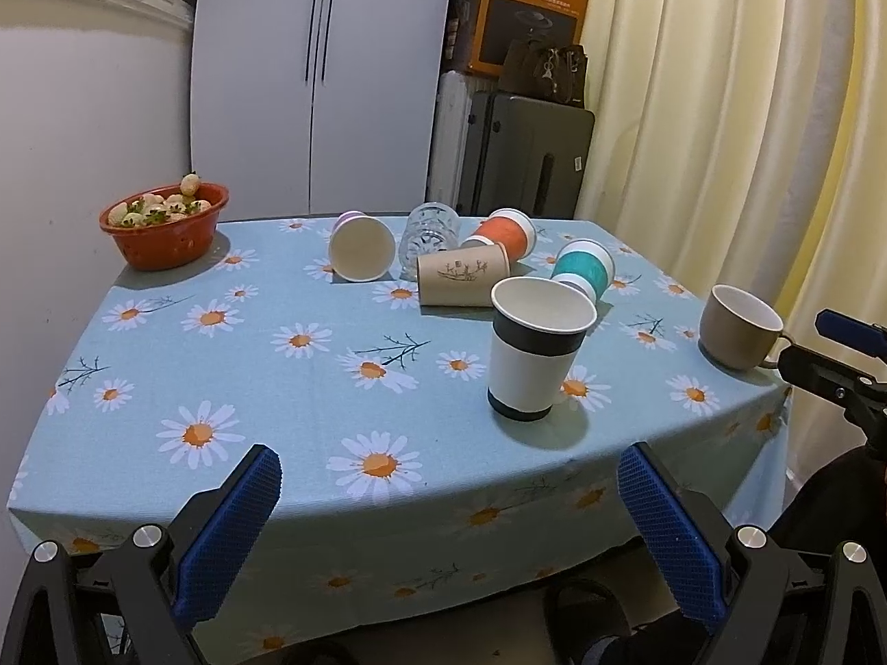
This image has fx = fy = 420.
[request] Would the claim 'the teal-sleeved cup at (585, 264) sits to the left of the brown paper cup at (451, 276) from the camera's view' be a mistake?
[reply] Yes
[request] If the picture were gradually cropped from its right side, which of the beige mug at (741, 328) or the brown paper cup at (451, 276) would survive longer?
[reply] The brown paper cup
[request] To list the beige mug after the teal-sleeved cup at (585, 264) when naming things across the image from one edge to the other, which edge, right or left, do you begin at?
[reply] Left
